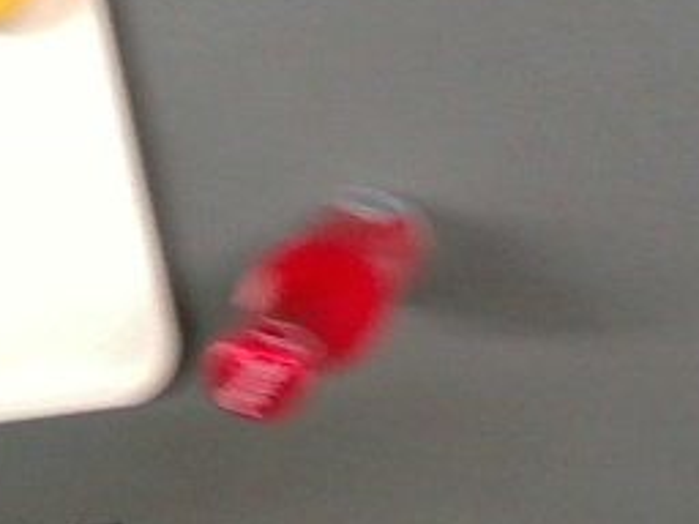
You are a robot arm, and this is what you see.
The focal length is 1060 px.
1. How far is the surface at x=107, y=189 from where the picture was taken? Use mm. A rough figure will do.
Approximately 519 mm
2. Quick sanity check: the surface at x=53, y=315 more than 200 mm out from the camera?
Yes
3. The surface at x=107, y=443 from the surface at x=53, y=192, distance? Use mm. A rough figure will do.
Approximately 129 mm
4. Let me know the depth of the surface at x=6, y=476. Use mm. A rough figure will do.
Approximately 567 mm
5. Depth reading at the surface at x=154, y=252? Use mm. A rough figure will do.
Approximately 522 mm
